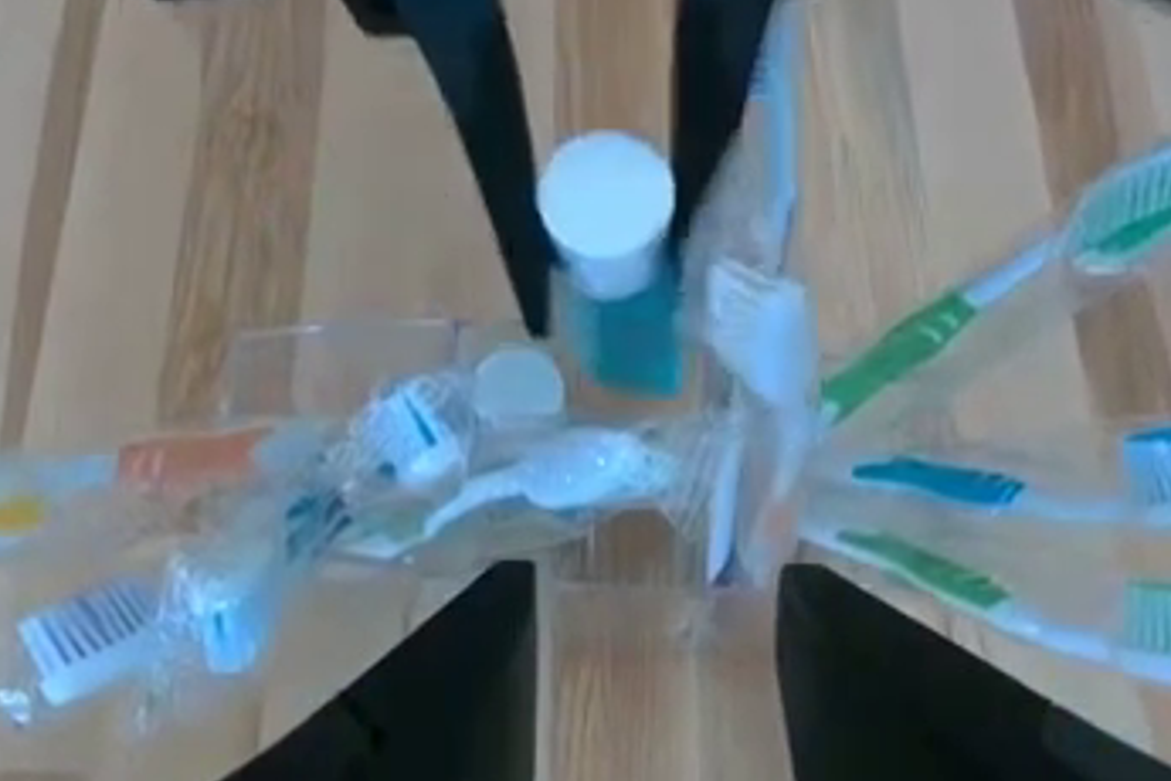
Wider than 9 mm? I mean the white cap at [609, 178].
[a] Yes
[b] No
a
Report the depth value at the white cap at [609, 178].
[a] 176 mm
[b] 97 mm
a
